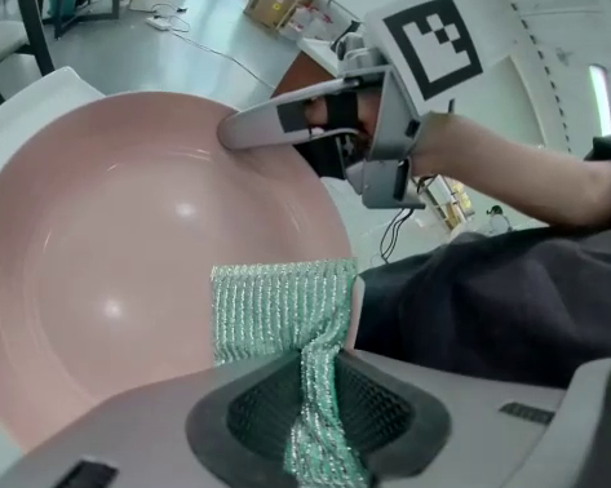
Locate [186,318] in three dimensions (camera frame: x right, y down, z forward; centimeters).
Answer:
(-8.6, 5.2, 12.2)

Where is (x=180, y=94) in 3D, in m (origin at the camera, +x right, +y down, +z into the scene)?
(-0.093, -0.111, 0.111)

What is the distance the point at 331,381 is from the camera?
9.2 cm

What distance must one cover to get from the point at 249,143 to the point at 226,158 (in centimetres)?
3.2

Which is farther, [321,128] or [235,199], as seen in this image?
[235,199]

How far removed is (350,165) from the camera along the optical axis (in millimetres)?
147

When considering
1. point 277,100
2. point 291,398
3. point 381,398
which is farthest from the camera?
point 277,100

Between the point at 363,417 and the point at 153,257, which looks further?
the point at 153,257

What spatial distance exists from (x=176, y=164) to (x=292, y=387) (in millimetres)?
185

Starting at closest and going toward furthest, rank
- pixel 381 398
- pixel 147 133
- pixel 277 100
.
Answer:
pixel 381 398
pixel 277 100
pixel 147 133

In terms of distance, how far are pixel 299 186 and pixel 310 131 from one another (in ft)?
0.196

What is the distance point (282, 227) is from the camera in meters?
0.170

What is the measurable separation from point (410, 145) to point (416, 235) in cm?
251.9

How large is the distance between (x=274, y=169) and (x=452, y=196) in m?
3.773

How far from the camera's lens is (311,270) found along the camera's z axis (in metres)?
0.113

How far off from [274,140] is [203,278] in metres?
0.110

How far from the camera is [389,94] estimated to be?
3.42 inches

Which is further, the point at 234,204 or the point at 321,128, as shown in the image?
the point at 234,204

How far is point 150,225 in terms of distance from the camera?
0.127 meters

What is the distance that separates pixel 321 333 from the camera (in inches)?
4.03

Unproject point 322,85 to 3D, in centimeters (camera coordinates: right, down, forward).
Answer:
(0.9, -9.6, 10.0)

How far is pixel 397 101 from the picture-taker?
0.089m

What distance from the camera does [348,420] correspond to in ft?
0.258
